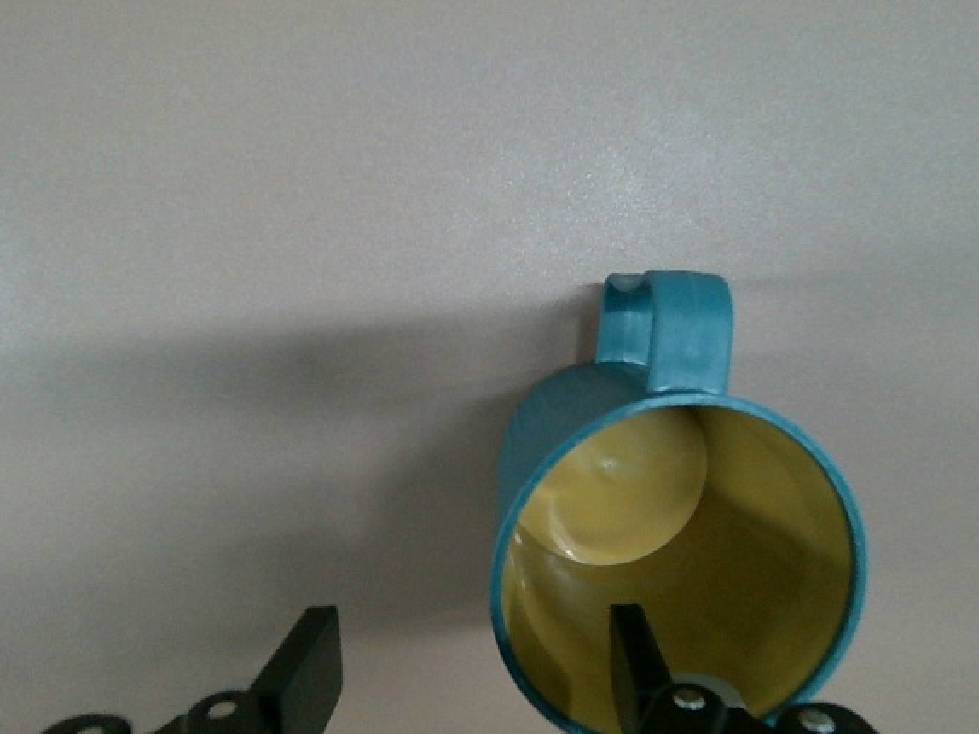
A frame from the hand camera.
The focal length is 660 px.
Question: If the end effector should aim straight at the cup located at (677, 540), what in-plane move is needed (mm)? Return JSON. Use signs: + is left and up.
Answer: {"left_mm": -65, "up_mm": 1}

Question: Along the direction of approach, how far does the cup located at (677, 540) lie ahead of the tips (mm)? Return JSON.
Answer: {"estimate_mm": 60}

